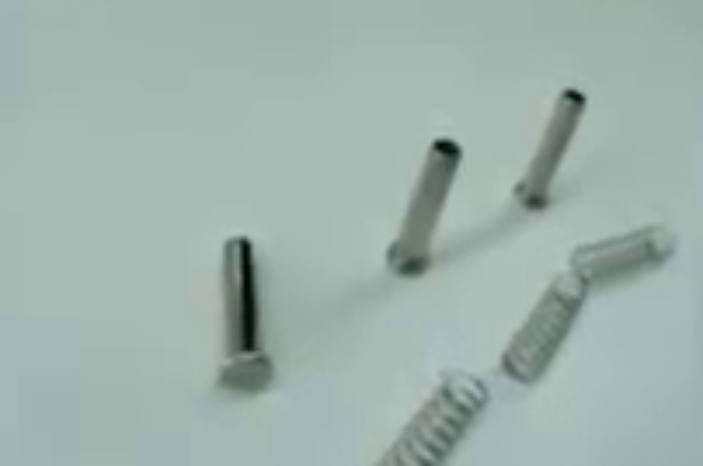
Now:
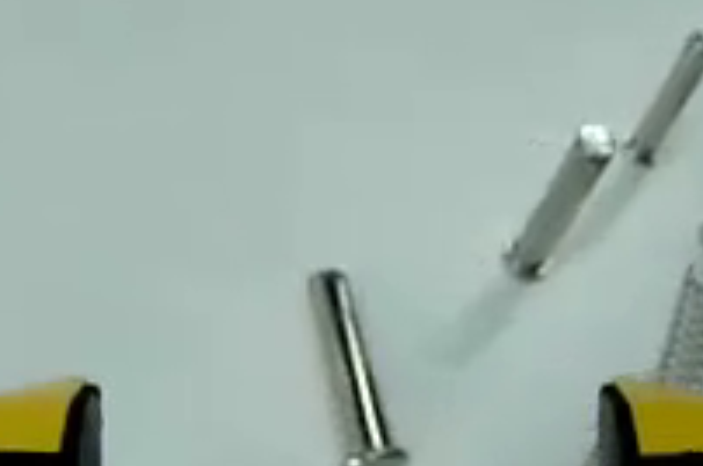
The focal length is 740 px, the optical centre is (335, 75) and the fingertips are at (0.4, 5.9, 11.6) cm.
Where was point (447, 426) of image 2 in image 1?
[312, 368]
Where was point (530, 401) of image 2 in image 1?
[384, 362]
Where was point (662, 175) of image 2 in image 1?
[551, 214]
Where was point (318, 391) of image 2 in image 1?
[216, 324]
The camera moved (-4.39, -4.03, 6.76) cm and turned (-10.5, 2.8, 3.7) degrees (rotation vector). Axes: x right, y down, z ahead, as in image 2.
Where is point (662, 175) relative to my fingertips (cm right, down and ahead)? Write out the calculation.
Same point in image 1: (551, 214)
Lens distortion: too large to triangulate
Depth by eye ≈ 26.2 cm
Right of the camera ≈ 12.5 cm
Down from the camera ≈ 3.8 cm
Offset = (right, down, depth) - fingertips = (12.5, 3.8, 26.2) - (0.4, 5.9, 11.6) = (12.1, -2.1, 14.6) cm
Between the fingers? no
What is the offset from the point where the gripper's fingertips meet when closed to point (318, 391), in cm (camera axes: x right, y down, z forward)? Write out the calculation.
Same point in image 1: (216, 324)
Lens distortion: large, but it mostly cancels out here
Corrected for the turn = (216, 324) rotated by (10.5, -2.8, -3.7) degrees = (196, 190)
Shift in y = 190 - 391 = -201 px
Pixels from centre = 190 - 75 = 115 px
Depth = (focal length × move down - pixels from centre × move ahead) / shift = (740 × (-4.03) - 115 × 6.76) / (-201) = (-2982.2 - 777.4) / (-201) = -3759.6 / (-201) = 18.7 cm
Right of the camera ≈ -0.5 cm
Down from the camera ≈ 8.5 cm
Offset = (right, down, depth) - fingertips = (-0.5, 8.5, 18.7) - (0.4, 5.9, 11.6) = (-0.9, 2.6, 7.1) cm
Between the fingers? no
